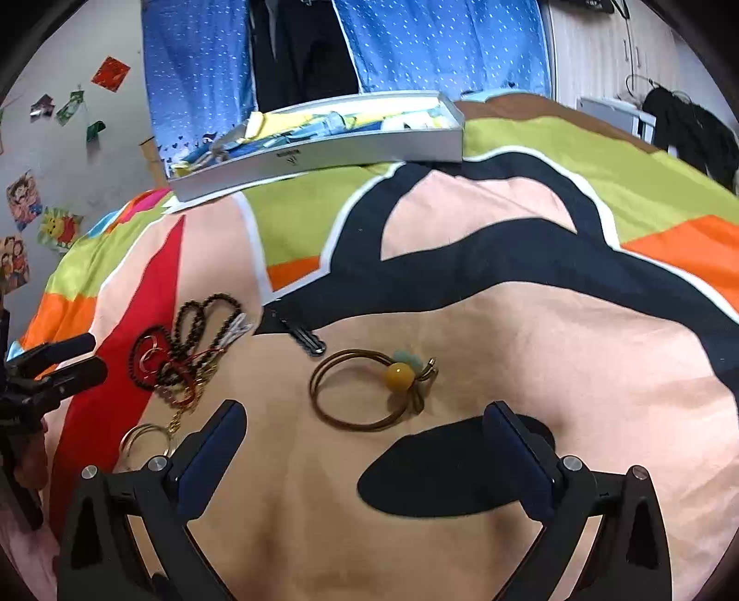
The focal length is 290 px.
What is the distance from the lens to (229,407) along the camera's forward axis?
0.320 ft

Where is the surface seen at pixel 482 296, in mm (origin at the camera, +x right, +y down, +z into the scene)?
(77, -16, 174)

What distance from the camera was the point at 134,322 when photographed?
0.755ft

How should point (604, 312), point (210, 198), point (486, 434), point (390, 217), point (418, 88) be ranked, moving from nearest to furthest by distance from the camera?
point (486, 434), point (604, 312), point (390, 217), point (210, 198), point (418, 88)

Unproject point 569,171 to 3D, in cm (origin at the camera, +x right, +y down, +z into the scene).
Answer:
(20.2, -14.8, 19.5)

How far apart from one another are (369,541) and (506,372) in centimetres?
11.5

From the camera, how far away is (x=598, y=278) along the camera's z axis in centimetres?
14.9

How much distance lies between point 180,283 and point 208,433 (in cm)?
23.4

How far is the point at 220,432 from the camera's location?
8.5 cm

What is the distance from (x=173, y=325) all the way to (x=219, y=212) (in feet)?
0.437

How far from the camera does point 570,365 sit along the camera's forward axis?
12.9 cm

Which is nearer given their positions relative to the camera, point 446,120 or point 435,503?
point 435,503

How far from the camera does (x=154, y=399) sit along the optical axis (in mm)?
180

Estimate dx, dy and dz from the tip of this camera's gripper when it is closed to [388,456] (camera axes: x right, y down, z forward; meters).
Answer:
(0.012, 0.035, 0.009)

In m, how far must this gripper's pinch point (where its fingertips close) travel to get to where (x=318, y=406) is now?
0.052

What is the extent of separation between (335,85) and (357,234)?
3.295 feet

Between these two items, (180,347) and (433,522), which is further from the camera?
(180,347)

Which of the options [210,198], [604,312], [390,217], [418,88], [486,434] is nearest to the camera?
[486,434]

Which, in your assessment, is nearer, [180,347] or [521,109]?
[180,347]

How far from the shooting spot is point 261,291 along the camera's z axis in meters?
0.230

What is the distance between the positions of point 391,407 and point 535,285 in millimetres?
122

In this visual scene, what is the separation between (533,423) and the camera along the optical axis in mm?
126

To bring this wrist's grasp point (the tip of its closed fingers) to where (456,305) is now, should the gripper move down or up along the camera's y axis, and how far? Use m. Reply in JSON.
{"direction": "up", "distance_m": 0.047}

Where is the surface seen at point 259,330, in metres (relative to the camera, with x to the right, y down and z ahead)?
(-0.082, 0.007, 0.211)

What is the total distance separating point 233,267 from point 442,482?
0.239m

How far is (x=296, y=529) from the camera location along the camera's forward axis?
4.37 inches

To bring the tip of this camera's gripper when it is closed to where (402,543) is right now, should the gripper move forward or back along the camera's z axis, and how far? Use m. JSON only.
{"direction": "back", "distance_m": 0.033}
